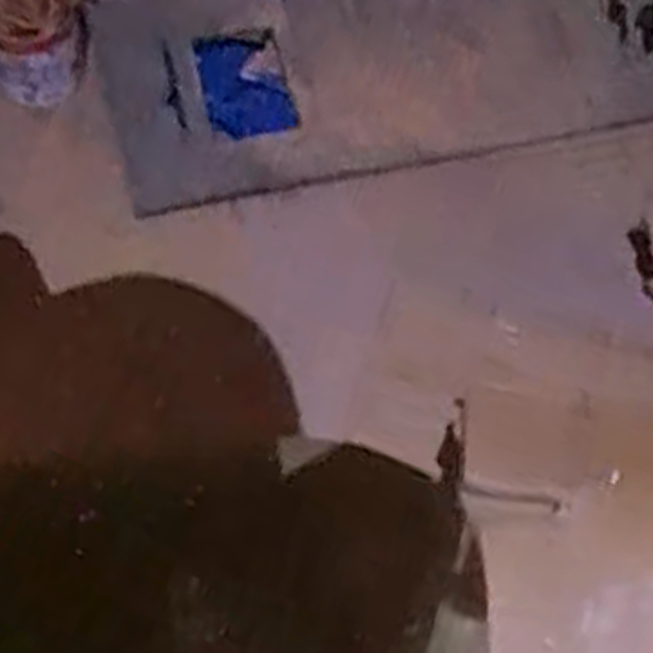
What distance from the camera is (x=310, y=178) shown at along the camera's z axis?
4.351 feet

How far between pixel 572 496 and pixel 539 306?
0.62 meters

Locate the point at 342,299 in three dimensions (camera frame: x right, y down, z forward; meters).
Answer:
(0.017, -0.029, 1.318)

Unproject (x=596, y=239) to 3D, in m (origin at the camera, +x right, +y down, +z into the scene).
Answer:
(0.281, -0.091, 1.295)

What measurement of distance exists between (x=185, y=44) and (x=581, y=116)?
17.49 inches

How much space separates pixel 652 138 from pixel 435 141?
9.06 inches

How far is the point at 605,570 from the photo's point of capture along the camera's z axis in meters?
0.66

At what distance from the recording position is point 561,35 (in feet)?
4.50

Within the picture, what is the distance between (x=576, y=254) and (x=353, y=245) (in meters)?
0.23

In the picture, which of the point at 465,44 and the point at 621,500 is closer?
the point at 621,500

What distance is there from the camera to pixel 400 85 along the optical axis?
137.3 centimetres

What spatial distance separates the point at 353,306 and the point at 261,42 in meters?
0.32

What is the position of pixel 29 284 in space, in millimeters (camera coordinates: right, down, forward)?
(-298, -42, 1235)

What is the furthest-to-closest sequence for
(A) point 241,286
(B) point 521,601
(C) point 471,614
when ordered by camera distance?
1. (A) point 241,286
2. (B) point 521,601
3. (C) point 471,614

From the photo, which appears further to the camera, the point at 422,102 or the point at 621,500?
the point at 422,102

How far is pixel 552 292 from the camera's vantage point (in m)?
1.29

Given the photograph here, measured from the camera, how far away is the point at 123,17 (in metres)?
1.36

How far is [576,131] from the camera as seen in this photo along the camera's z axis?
4.383 ft

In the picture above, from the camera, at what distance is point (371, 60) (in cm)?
137.2

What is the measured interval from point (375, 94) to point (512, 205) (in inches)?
7.77

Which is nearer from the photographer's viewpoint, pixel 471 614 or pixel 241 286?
pixel 471 614

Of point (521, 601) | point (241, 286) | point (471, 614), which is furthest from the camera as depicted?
point (241, 286)

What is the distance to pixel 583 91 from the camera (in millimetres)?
1357
